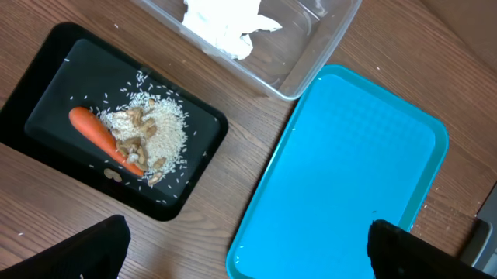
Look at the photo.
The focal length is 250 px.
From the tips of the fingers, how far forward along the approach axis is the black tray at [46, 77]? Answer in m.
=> 0.292
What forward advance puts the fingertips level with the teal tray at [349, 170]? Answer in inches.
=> 12.4
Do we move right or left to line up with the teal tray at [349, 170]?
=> right
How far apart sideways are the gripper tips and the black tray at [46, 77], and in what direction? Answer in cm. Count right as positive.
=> -29.4
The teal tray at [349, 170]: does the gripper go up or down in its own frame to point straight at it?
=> down
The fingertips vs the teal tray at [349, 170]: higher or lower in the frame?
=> lower
